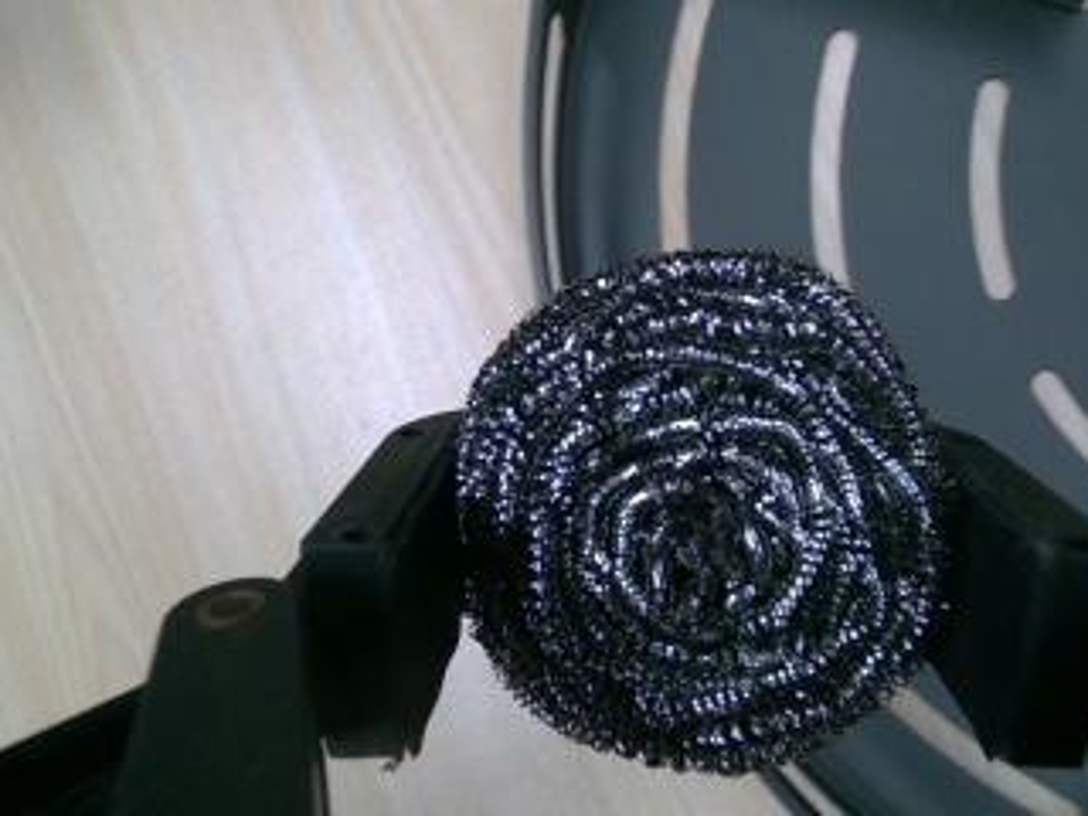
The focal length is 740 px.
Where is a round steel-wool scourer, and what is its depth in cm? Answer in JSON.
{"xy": [702, 477], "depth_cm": 6.5}
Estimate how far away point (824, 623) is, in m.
0.066
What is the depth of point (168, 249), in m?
0.222
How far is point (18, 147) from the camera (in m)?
0.229
